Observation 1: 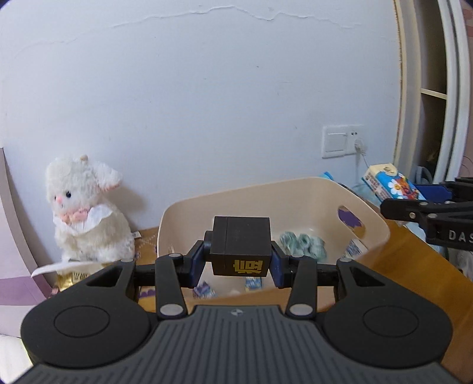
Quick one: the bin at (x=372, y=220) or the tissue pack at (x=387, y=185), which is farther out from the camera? the bin
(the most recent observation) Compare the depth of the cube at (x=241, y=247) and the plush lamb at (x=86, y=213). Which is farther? the plush lamb
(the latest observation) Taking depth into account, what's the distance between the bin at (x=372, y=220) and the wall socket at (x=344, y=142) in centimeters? about 35.9 centimetres
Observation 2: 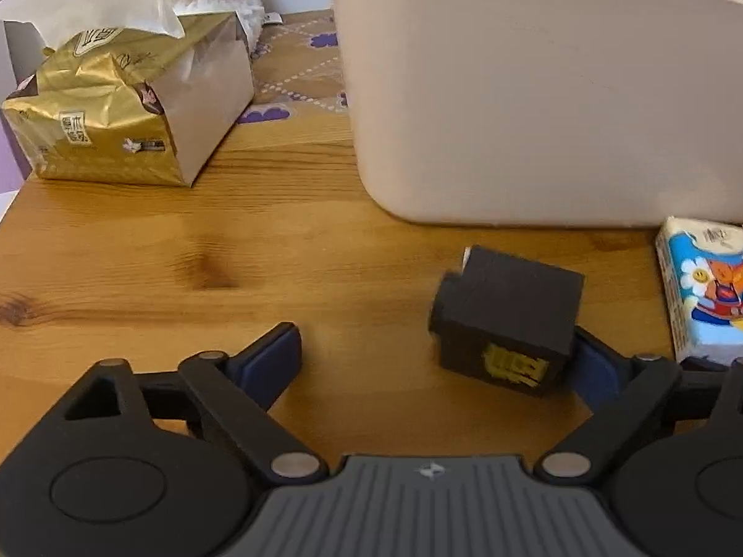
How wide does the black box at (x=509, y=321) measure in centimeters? about 4.3 centimetres
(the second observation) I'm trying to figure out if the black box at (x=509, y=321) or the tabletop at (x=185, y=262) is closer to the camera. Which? the black box
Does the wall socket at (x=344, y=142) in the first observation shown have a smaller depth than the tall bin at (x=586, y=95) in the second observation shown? no
